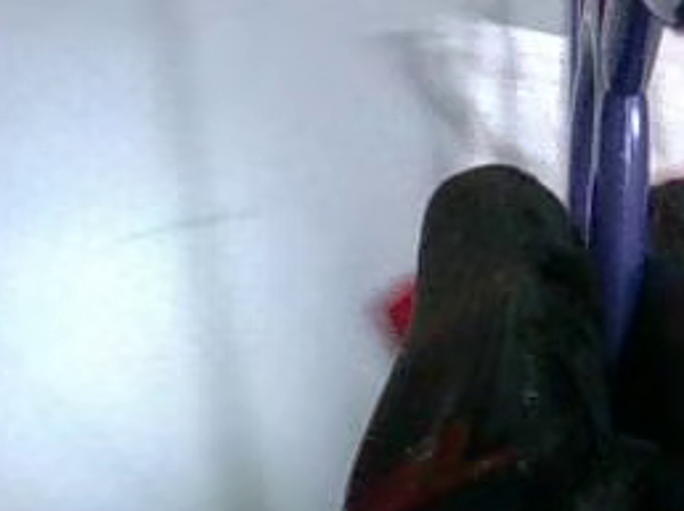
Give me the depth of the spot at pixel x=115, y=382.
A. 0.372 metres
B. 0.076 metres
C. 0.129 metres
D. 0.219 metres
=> D. 0.219 metres
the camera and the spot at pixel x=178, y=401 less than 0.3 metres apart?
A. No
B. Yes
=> B. Yes
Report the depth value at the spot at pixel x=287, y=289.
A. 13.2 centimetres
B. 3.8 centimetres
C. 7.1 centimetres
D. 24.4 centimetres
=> D. 24.4 centimetres
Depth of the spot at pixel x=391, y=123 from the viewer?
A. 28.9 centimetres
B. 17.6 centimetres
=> A. 28.9 centimetres
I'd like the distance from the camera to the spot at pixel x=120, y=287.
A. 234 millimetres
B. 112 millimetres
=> A. 234 millimetres
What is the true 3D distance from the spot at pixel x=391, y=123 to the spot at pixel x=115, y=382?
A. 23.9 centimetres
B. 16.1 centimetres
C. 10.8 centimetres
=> C. 10.8 centimetres
